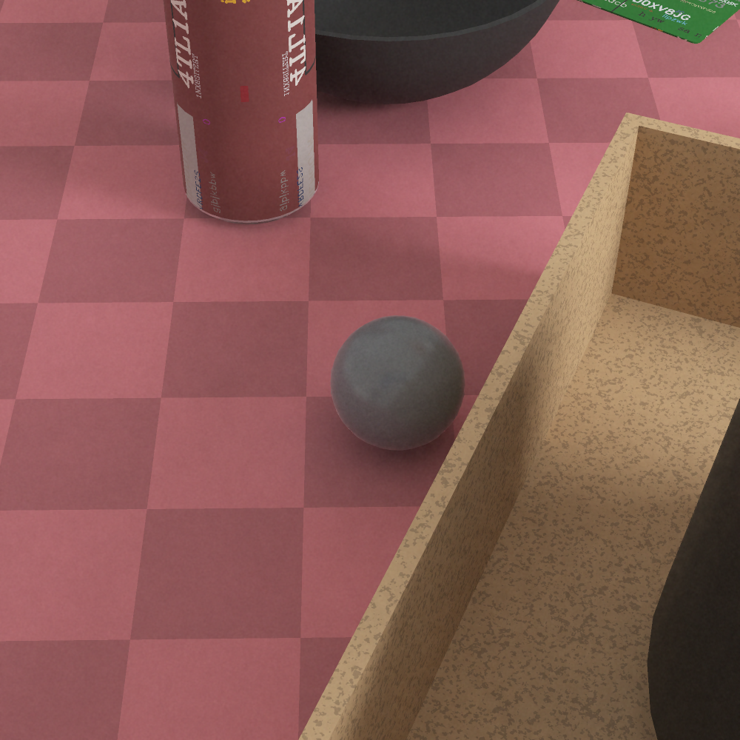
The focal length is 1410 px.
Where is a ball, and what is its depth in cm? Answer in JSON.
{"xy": [397, 382], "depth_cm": 42.6}
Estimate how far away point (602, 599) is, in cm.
40.9
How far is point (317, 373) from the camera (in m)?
0.48
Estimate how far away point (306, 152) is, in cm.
52.7
